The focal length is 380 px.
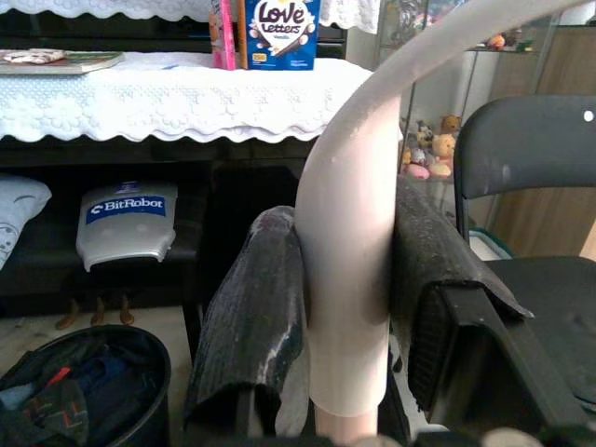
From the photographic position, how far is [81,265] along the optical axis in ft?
2.256

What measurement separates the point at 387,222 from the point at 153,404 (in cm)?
69.8

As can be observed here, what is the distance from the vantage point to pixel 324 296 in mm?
79

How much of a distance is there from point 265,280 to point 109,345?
0.820m

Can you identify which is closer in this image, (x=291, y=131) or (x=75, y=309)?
(x=291, y=131)

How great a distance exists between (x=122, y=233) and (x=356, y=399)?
2.221ft

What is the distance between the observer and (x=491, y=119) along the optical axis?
0.709 meters

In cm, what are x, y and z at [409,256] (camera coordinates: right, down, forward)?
(2.0, 0.7, 6.9)

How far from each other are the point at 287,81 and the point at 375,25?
0.360 metres

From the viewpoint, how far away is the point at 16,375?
0.669 m

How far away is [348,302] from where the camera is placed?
0.257 feet

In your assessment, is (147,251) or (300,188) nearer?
(300,188)

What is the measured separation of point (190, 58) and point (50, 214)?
43.4 cm

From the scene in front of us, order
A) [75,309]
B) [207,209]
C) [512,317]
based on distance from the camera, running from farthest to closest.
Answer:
[75,309]
[207,209]
[512,317]

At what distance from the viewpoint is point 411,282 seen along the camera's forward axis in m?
0.067

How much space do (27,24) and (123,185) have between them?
39.3cm

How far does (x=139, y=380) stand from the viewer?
2.288 feet

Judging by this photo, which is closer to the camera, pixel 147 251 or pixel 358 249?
pixel 358 249

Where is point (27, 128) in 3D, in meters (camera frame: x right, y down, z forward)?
(-0.441, -0.143, 0.610)

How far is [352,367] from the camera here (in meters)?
0.089

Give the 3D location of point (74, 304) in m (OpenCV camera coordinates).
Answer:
(-0.661, 0.260, 1.100)

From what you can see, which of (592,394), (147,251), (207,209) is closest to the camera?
(592,394)

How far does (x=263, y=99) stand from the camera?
2.133 ft
